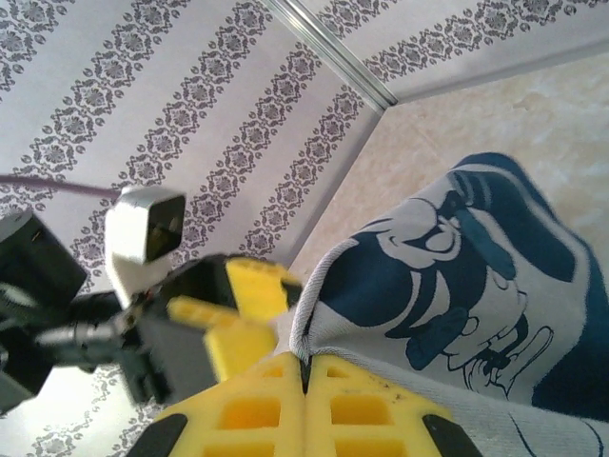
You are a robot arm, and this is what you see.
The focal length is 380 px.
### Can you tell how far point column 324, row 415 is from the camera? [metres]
approx. 0.064 m

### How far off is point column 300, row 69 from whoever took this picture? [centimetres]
approx. 78.3 cm

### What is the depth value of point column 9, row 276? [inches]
approx. 9.2 in

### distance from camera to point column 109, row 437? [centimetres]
approx. 73.6 cm

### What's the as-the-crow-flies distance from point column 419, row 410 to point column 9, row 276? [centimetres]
approx. 26.8 cm

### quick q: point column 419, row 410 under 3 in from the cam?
yep

